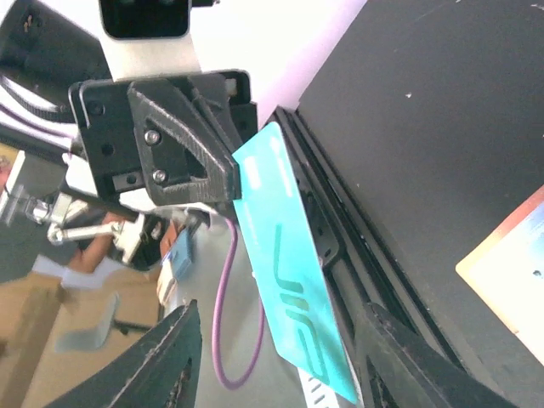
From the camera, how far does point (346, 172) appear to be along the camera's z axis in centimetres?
41.8

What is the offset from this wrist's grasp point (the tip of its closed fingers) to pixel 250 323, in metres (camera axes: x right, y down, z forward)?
(-0.029, 0.135, 0.377)

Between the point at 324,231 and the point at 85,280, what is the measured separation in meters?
2.814

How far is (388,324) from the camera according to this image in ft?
0.245

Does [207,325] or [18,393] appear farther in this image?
[18,393]

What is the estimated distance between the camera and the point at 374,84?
432 mm

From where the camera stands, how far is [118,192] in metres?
0.191

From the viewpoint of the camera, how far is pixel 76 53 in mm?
211

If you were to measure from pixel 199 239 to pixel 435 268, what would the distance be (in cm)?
58.9

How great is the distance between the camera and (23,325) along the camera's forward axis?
7.665ft

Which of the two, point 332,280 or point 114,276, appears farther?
point 114,276

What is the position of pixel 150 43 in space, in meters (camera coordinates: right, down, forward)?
(-0.058, -0.080, 0.163)

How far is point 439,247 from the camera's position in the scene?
0.276 m

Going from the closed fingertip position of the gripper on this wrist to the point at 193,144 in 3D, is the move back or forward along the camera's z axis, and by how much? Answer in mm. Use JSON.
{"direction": "forward", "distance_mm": 43}

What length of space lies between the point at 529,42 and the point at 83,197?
0.560 m

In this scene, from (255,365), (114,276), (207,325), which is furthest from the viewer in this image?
(114,276)

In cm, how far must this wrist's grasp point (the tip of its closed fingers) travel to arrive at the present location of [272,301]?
3.4

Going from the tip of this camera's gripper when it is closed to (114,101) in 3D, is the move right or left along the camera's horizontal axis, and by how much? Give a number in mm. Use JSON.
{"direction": "left", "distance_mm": 79}

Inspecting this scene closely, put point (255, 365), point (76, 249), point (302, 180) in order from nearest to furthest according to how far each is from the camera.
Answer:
point (255, 365)
point (302, 180)
point (76, 249)

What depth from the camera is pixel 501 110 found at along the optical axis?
10.74 inches

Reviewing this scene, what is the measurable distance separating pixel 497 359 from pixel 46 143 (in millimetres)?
762

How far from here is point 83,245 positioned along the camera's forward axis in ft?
4.707

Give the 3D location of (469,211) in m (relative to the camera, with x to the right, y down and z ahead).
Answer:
(0.161, 0.005, 0.265)

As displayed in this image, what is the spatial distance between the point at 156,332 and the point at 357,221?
321 mm

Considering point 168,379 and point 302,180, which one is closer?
point 168,379

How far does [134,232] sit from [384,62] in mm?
1141

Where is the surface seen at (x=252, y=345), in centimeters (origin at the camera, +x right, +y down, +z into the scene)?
(-2.2, 19.0, 44.9)
